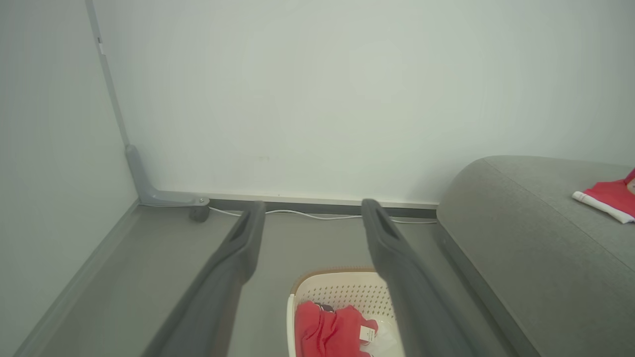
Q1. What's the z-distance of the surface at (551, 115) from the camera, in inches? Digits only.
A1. 29.8

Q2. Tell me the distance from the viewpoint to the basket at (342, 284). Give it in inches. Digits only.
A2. 20.7

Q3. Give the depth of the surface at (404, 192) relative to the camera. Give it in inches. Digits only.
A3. 35.6

